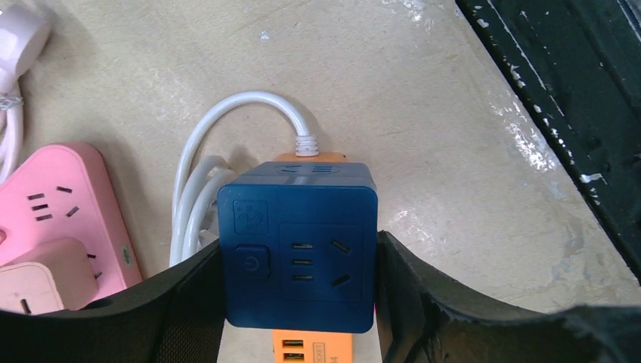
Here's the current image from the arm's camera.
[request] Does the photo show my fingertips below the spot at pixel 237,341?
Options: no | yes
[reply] no
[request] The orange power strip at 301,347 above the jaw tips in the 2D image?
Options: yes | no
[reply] no
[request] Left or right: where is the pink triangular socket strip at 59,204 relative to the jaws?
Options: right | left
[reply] left
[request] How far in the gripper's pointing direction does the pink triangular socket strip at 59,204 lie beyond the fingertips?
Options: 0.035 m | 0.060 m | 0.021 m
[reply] 0.035 m
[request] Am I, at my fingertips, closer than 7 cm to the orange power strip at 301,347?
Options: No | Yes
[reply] No
